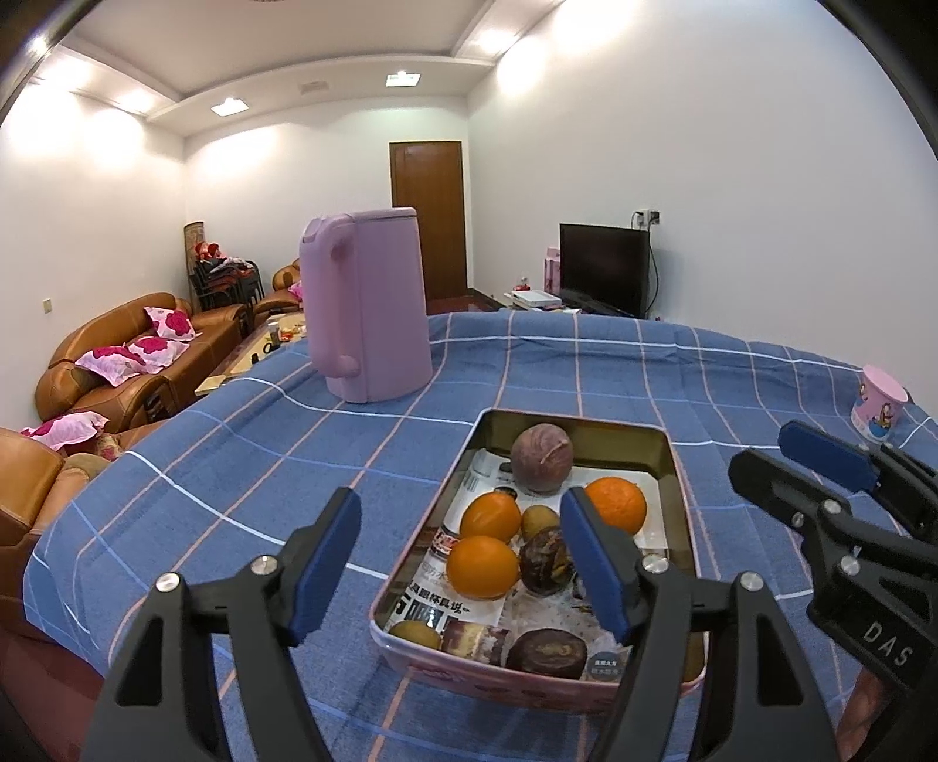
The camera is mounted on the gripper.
Operator: so where's the pink kettle relative to the camera? x, y, z please, in inches, axes x right, y down, z forward.
Robot: (-3.9, -5.4, 13.1)
